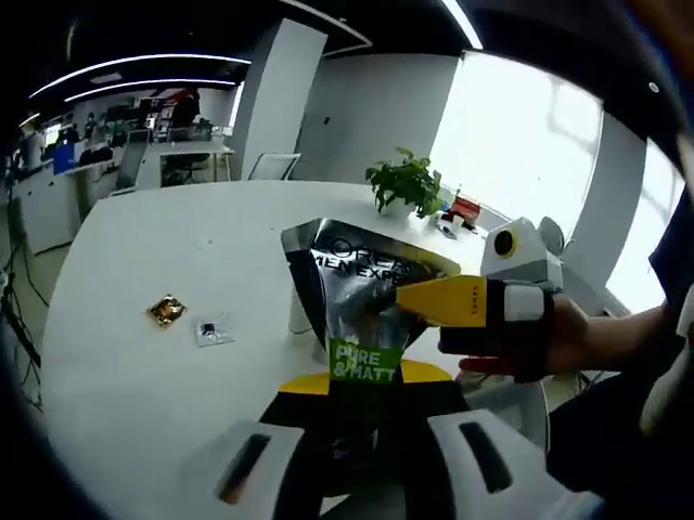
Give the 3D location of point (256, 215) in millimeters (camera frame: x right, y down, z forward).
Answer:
(-326, -151, 729)

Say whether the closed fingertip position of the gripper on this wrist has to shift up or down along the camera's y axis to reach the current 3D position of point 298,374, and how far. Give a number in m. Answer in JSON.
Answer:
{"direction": "down", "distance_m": 0.119}

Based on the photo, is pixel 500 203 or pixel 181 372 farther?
pixel 500 203

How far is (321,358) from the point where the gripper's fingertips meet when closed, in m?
0.242

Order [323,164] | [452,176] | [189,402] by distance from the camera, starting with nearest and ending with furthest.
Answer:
[189,402] → [452,176] → [323,164]

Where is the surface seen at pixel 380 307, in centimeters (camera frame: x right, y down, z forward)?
(1.3, 2.3, 10.6)

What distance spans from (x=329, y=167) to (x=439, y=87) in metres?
2.004

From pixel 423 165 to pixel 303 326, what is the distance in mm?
1075

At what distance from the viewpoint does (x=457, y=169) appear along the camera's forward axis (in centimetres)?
221.9

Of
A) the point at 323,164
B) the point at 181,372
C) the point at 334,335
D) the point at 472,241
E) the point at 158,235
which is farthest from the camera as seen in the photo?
the point at 323,164

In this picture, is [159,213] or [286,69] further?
[286,69]

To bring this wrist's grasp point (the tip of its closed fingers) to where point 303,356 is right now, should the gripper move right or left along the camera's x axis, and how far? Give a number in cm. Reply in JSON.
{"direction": "left", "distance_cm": 7.3}

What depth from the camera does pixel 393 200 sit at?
3.421 ft

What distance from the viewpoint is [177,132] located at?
2.359 m

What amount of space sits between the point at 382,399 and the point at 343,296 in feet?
0.178

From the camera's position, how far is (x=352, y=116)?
281.5cm

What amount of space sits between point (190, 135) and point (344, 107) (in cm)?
246.6

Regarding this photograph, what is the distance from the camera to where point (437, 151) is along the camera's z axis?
90.66 inches

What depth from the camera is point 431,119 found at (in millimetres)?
2194

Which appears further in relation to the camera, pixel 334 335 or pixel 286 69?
pixel 286 69

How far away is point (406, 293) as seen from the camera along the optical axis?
0.109m

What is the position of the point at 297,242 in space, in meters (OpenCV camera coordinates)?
(-0.028, -0.009, 0.115)

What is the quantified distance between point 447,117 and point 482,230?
1.466m

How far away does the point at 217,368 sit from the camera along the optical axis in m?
0.260

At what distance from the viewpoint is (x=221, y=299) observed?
37.5 cm

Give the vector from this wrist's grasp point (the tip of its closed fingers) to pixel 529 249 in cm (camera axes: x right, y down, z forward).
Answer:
(14.9, -5.8, 2.2)

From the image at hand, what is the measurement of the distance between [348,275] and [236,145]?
10.567 feet
